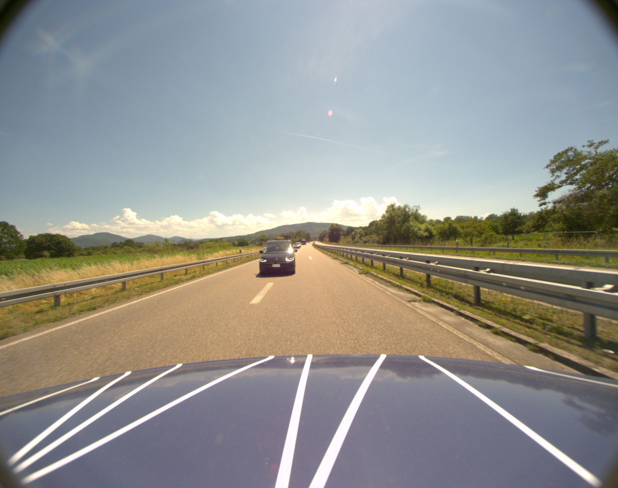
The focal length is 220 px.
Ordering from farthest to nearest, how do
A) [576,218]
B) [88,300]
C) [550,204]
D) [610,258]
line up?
[550,204], [576,218], [610,258], [88,300]

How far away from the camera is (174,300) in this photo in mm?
6899

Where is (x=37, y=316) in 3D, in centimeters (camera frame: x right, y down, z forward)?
(-656, 168, 521)

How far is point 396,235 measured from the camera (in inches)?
2247

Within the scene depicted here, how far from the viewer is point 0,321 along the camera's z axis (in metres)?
5.50

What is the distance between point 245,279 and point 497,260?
55.5 ft

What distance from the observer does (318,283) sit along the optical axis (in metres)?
8.87

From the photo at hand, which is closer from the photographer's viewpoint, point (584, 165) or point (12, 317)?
point (12, 317)

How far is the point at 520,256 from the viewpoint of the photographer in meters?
15.7

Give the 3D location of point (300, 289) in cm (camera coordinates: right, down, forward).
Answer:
(-36, 155, 776)

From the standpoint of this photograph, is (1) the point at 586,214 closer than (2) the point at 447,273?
No

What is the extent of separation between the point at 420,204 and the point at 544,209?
2863 cm

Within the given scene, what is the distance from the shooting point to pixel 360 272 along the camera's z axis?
11.5 meters

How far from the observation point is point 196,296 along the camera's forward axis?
7370 millimetres

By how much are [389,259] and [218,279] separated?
28.7 ft

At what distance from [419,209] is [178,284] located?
5626 cm

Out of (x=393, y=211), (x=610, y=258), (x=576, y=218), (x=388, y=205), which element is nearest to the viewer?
(x=610, y=258)

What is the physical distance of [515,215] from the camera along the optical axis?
70.7 m

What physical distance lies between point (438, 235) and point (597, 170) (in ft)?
69.0

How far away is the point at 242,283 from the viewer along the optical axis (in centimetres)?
940

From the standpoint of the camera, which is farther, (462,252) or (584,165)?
(584,165)

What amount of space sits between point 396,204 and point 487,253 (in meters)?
41.3

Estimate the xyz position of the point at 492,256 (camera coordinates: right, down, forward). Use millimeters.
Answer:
(13490, 753, 16050)
